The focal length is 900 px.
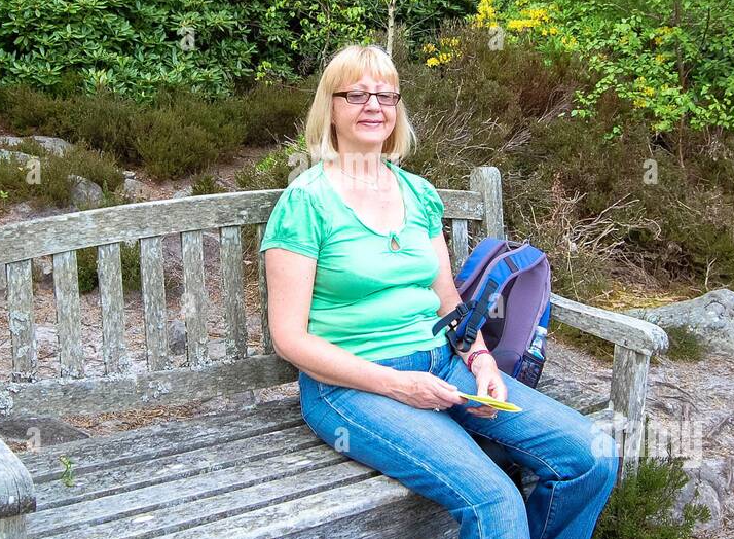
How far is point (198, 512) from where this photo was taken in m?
2.28

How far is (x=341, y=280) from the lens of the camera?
2.65 m

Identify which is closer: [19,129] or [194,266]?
[194,266]

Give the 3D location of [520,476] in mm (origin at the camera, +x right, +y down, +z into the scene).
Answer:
(469, 632, 2804)

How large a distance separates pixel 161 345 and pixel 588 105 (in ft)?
13.3

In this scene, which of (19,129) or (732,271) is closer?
(732,271)

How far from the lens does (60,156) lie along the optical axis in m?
5.99

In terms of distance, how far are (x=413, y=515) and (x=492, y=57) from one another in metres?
4.77

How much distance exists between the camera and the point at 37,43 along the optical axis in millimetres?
7422

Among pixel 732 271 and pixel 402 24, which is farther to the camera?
pixel 402 24

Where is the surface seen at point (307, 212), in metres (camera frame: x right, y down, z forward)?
(-0.17, -0.17, 2.61)

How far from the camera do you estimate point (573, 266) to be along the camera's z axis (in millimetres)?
5165

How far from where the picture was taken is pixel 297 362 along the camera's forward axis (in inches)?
103

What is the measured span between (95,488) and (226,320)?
0.75m

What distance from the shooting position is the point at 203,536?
7.06 ft

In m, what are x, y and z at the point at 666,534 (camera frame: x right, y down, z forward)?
(0.97, 0.85, 2.98)

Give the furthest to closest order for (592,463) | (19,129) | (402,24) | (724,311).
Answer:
(402,24)
(19,129)
(724,311)
(592,463)

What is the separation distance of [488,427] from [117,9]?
6453 mm

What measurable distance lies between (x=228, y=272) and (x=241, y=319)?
17cm

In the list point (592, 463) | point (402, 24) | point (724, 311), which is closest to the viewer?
point (592, 463)

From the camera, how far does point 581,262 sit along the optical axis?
5177 millimetres

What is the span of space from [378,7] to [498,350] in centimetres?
702

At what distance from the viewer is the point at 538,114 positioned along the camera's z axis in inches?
254
